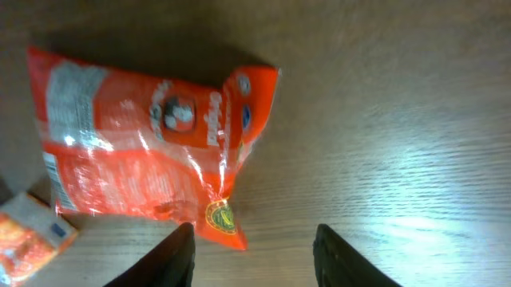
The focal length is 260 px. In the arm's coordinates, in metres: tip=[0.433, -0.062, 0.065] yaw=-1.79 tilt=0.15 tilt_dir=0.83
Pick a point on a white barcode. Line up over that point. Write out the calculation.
White barcode: at (50, 160)
Going straight down, the gripper lands at: (269, 156)
Offset right in the picture ≈ -0.125 m
Offset up in the picture ≈ 0.004 m
Picture right, in the arm's axes = (cos(yaw), sin(yaw)) = (cos(-1.79), sin(-1.79)) = (-0.217, -0.976)
Picture up, in the arm's axes = (-sin(yaw), cos(yaw)) = (0.976, -0.217)
Move = offset right · picture right + offset up · picture up = -0.125 · (-0.217, -0.976) + 0.004 · (0.976, -0.217) = (0.031, 0.121) m
Target = tip + move = (0.433, -0.062) + (0.031, 0.121) = (0.464, 0.059) m
Length of the move = √(0.031² + 0.121²) = 0.125 m
Already lined up (within 0.02 m)? 0.125 ≥ 0.02, so no
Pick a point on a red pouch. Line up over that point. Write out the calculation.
Red pouch: at (149, 136)
Going straight down, the gripper lands at: (269, 156)
Offset right in the picture ≈ -0.058 m
Offset up in the picture ≈ 0.024 m
Picture right, in the arm's axes = (cos(yaw), sin(yaw)) = (cos(-1.79), sin(-1.79)) = (-0.217, -0.976)
Picture up, in the arm's axes = (-sin(yaw), cos(yaw)) = (0.976, -0.217)
Move = offset right · picture right + offset up · picture up = -0.058 · (-0.217, -0.976) + 0.024 · (0.976, -0.217) = (0.036, 0.051) m
Target = tip + move = (0.433, -0.062) + (0.036, 0.051) = (0.469, -0.011) m
Length of the move = √(0.036² + 0.051²) = 0.062 m
Already lined up (within 0.02 m)? 0.062 ≥ 0.02, so no
